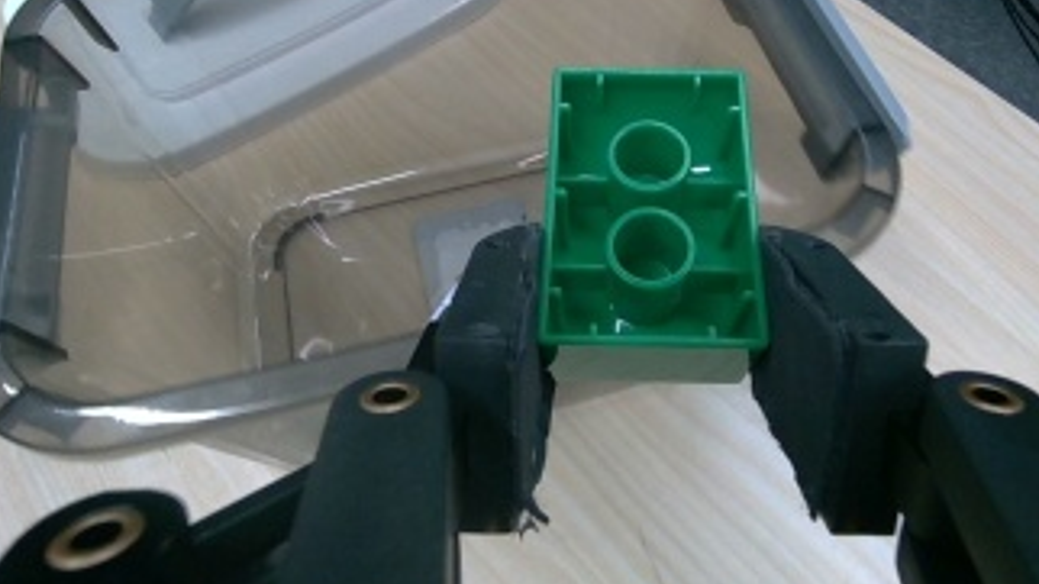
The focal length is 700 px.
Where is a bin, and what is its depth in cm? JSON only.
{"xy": [104, 333], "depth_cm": 19.7}
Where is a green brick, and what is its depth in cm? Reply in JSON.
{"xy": [650, 211], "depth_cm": 9.1}
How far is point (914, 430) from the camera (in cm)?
7.1
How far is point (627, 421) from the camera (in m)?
0.283
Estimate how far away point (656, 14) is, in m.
0.291
